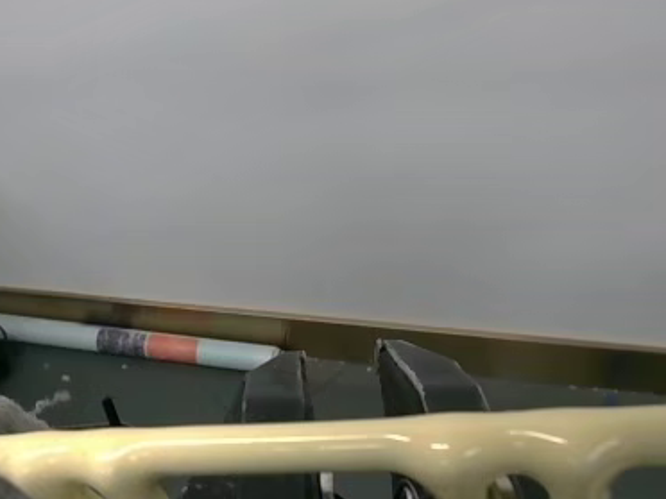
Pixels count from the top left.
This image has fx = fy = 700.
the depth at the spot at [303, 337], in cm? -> roughly 112.8 cm
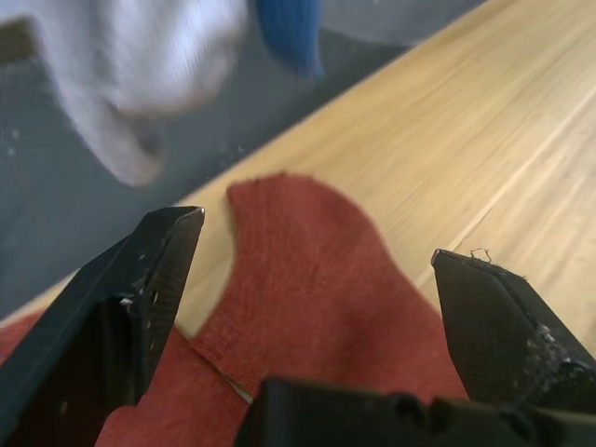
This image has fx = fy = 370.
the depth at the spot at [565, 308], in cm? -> roughly 18.1 cm
